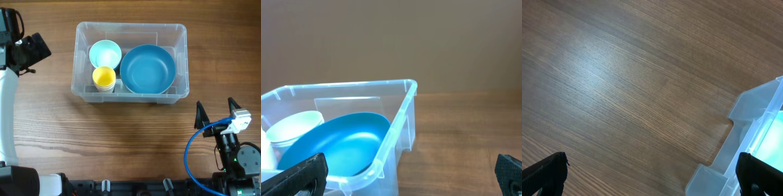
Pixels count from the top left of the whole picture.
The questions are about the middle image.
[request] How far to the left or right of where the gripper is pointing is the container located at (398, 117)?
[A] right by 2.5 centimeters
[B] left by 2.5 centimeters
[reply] B
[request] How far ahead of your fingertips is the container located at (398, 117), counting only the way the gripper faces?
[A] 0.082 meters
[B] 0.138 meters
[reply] B
